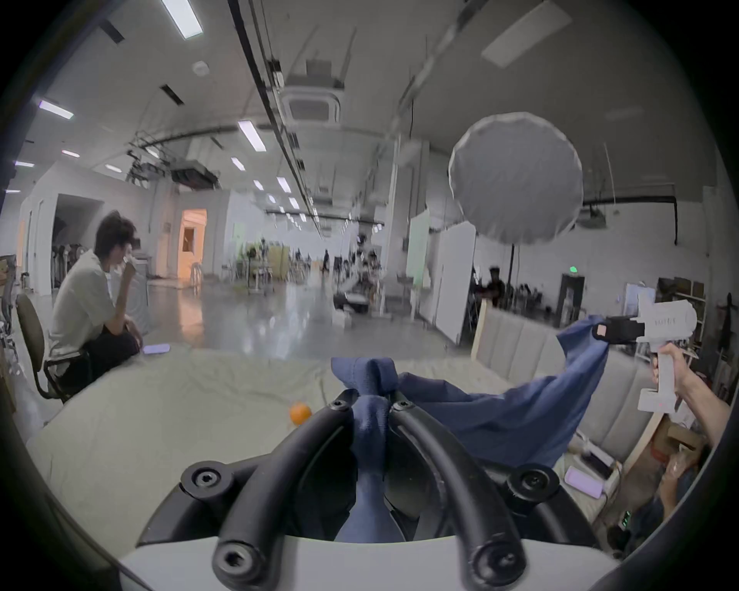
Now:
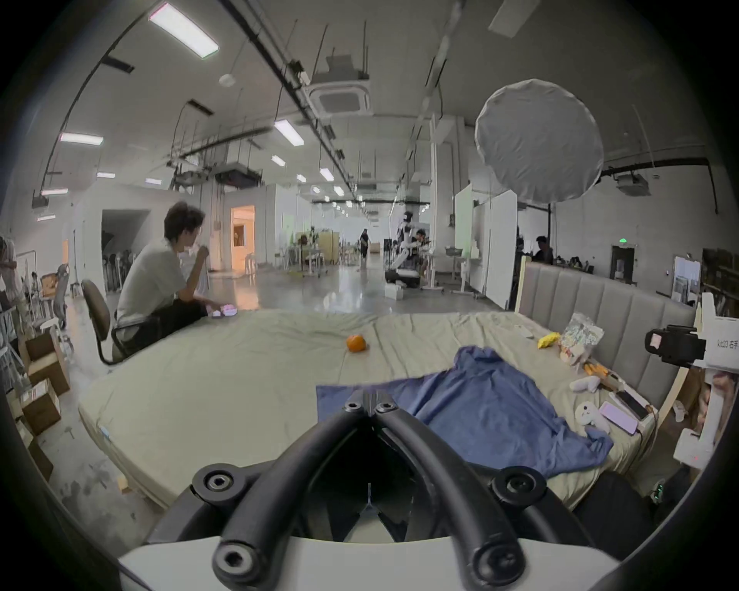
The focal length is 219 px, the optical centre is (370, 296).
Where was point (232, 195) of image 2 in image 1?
[186, 196]
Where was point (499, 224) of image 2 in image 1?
[453, 253]
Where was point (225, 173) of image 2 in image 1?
[182, 171]
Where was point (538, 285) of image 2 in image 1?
[499, 334]
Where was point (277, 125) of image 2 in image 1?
[242, 126]
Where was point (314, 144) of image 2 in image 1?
[276, 151]
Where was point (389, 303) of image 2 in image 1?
[336, 333]
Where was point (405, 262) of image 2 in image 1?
[355, 287]
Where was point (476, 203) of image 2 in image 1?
[431, 230]
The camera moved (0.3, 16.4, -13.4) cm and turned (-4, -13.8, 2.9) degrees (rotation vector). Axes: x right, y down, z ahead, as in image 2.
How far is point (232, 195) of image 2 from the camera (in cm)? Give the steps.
Match in image 1: (186, 196)
Lens distortion: too large to triangulate
Depth by eye ≈ 614.3 cm
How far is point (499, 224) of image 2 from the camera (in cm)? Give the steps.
Match in image 1: (453, 253)
Lens distortion: too large to triangulate
Depth by eye ≈ 287.7 cm
